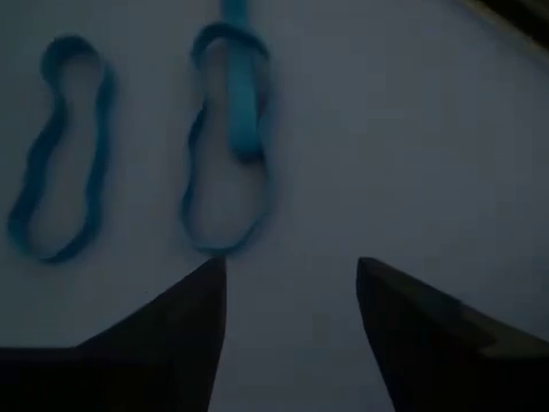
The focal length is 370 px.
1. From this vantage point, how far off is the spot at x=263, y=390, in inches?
Roughly 7.5 inches.
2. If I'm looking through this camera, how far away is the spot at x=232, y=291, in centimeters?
Roughly 20.6 centimeters.
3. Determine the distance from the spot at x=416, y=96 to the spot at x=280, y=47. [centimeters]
Roughly 9.7 centimeters.
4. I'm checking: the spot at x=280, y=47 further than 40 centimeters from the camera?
No.
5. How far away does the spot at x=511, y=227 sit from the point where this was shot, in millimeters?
Roughly 218 millimeters.
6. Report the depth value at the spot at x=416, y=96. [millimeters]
Roughly 245 millimeters.
